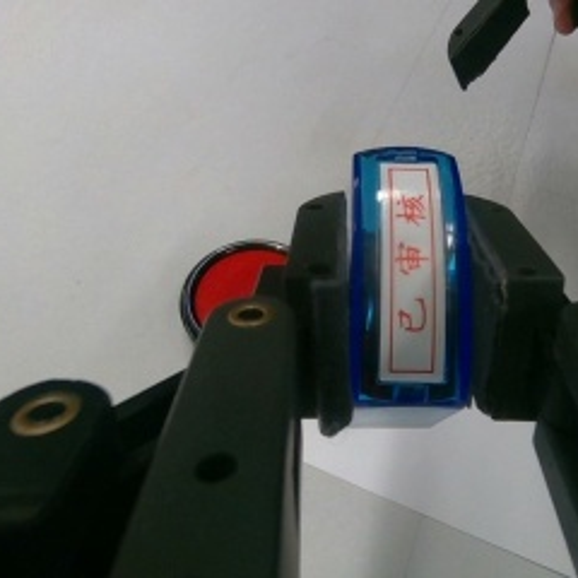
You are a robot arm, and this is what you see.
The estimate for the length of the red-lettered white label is 44mm.
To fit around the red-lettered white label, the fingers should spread 12mm.
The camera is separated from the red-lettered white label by 98mm.
